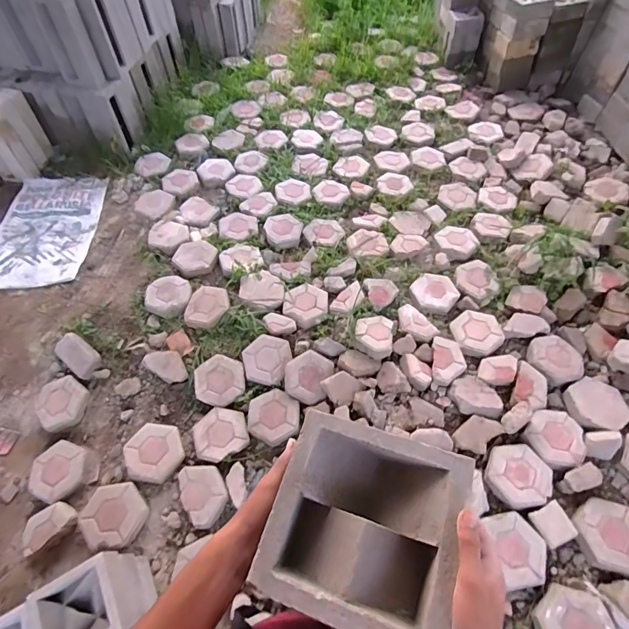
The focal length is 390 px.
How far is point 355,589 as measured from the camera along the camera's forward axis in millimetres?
399

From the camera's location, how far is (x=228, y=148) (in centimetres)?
245.0

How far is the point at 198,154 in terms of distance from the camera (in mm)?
2444

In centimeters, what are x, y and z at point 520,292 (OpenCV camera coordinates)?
(93.0, -9.9, 178.3)

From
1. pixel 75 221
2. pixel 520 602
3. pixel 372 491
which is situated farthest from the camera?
pixel 75 221

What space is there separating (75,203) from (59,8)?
3.166ft

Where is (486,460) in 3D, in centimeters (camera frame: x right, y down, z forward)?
(62.3, 52.8, 142.6)

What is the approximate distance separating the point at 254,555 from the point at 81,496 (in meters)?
1.328

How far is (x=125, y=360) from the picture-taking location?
65.35 inches

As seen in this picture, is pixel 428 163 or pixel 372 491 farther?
pixel 428 163

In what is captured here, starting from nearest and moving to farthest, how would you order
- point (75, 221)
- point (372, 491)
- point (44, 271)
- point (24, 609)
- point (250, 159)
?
point (372, 491) < point (24, 609) < point (44, 271) < point (75, 221) < point (250, 159)

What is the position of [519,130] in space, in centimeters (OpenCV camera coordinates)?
(126.2, -113.5, 242.9)

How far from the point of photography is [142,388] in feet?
5.263

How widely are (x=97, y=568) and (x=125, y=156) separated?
2.176m

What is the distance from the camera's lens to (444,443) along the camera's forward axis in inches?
56.09

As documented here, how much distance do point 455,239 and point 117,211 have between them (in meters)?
1.852

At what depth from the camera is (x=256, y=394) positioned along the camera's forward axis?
1599 millimetres

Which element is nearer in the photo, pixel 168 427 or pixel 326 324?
pixel 168 427

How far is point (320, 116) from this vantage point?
2606 millimetres

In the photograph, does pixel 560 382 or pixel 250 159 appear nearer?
pixel 560 382

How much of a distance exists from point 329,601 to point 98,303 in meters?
1.740

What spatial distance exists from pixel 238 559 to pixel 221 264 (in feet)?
5.242

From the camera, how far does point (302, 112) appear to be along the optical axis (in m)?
2.643
